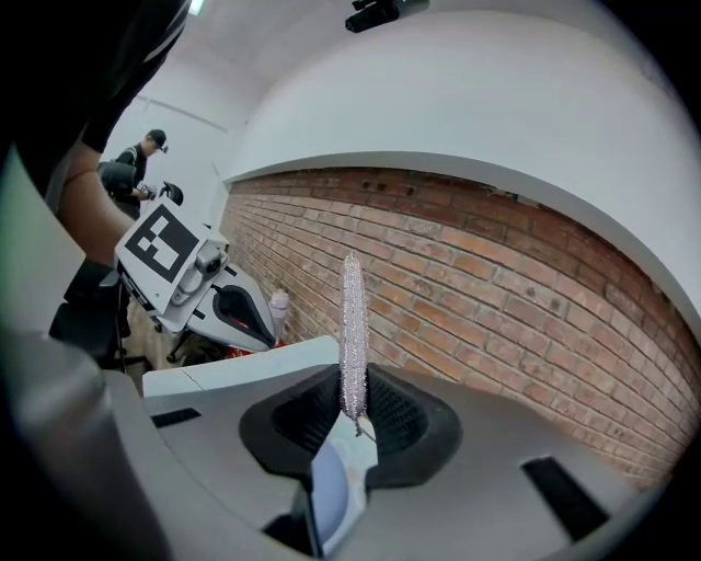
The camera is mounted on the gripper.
Input: the depth at the scrubber @ (352, 330)?
Output: 0.114 m
Input: How far does the camera sit from pixel (463, 268)?
Output: 0.416 m
Input: What is the distance between pixel (367, 162) and the scrubber @ (352, 330), measured point to point?
Output: 0.622 m
Input: distance pixel (207, 217) and pixel (473, 148)
Output: 2.772 m
Input: how far away is pixel (473, 148) from the camera in this shot
Output: 0.278 m
Input: What's the depth to pixel (311, 130)?
Output: 0.628 m
Input: Let me know the depth of pixel (367, 162).
Output: 0.524 m
